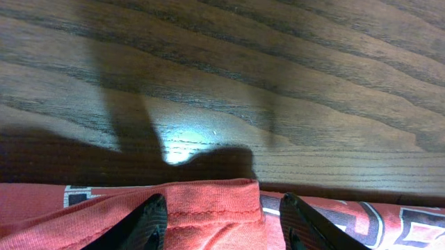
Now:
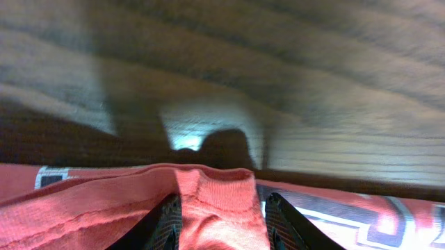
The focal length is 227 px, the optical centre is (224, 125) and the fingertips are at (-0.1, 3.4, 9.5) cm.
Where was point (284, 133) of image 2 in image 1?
[275, 151]
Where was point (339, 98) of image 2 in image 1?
[321, 121]
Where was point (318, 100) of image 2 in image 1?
[304, 123]
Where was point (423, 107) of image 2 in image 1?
[389, 127]
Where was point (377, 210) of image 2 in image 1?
[353, 213]
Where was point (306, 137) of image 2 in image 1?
[294, 154]
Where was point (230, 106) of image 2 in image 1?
[230, 130]
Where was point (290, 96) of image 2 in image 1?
[281, 120]
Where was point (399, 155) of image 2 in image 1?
[371, 167]
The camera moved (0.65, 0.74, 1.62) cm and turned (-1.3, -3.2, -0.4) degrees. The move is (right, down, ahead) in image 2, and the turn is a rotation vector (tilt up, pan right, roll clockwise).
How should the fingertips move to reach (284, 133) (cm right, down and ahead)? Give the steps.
In image 1: (275, 151)
Lens distortion: small
Corrected for the turn = (275, 151) rotated by (1.3, 3.2, 0.4) degrees = (288, 147)
Disparity in y = 147 − 133 = 14 px
Pixels from centre = 147 − 125 = 22 px
Depth = (focal length × move down − pixels from centre × move ahead) ÷ disparity = (227 × 0.74 − 22 × 1.62) ÷ 14 = (167.98 − 35.64) ÷ 14 = 132.34 ÷ 14 = 9.5 cm
Right of the camera = (x − centre x) × depth ÷ focal length = (284 − 224) × 9.5 ÷ 227 = 2.5 cm
Down from the camera = (y − centre y) × depth ÷ focal length = (133 − 125) × 9.5 ÷ 227 = 0.3 cm
From the fingertips = (right, down, depth) − fingertips = (2.5, 0.3, 9.5) − (-0.1, 3.4, 9.5) = (2.6, -3.1, 0.0) cm
Is that point where the fingertips would close? no
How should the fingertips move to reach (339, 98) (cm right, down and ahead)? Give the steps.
In image 1: (321, 121)
Lens distortion: small
Corrected for the turn = (321, 121) rotated by (1.3, 3.2, 0.4) degrees = (336, 116)
Disparity in y = 116 − 98 = 18 px
Pixels from centre = 116 − 125 = -9 px
Depth = (focal length × move down − pixels from centre × move ahead) ÷ disparity = (227 × 0.74 − (-9) × 1.62) ÷ 18 = (167.98 − (-14.58)) ÷ 18 = 182.56 ÷ 18 = 10.1 cm
Right of the camera = (x − centre x) × depth ÷ focal length = (339 − 224) × 10.1 ÷ 227 = 5.1 cm
Down from the camera = (y − centre y) × depth ÷ focal length = (98 − 125) × 10.1 ÷ 227 = -1.2 cm
From the fingertips = (right, down, depth) − fingertips = (5.1, -1.2, 10.1) − (-0.1, 3.4, 9.5) = (5.2, -4.6, 0.6) cm
Is that point where the fingertips would close? no
